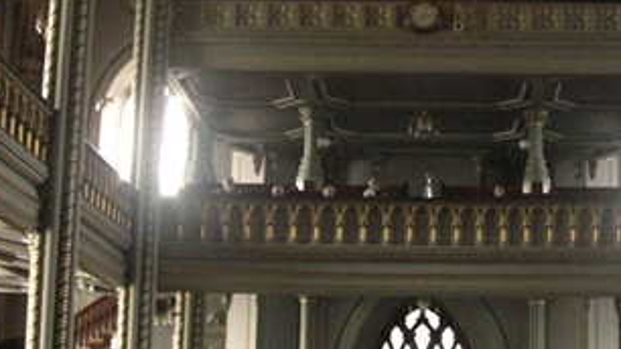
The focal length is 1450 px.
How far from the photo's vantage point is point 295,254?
21743 millimetres

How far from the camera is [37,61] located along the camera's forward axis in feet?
90.7

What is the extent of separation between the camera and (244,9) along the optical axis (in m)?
22.0

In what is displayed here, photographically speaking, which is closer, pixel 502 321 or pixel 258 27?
pixel 258 27

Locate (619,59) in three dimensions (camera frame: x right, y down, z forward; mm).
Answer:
(4605, -1704, 21381)

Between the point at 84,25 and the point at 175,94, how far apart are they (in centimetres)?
748

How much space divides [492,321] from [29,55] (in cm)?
1024

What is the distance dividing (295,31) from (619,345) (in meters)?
10.6

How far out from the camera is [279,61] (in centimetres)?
2175

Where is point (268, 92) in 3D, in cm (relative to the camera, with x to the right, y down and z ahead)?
(-74, -146, 2590)

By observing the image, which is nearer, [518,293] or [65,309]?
[65,309]

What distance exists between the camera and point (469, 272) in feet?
70.7

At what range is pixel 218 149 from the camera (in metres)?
30.1

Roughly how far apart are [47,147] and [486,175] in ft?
45.0

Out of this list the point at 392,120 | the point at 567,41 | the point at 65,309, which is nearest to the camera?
the point at 65,309

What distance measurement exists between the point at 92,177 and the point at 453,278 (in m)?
5.87

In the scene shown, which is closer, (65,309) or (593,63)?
(65,309)

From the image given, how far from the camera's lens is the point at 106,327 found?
28572 mm

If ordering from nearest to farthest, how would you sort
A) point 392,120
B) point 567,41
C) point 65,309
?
point 65,309 → point 567,41 → point 392,120

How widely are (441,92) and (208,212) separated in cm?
496

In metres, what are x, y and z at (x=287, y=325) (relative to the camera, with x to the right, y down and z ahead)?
(-0.45, 2.96, 28.76)

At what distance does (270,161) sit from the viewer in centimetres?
2950

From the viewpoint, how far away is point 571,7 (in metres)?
21.5
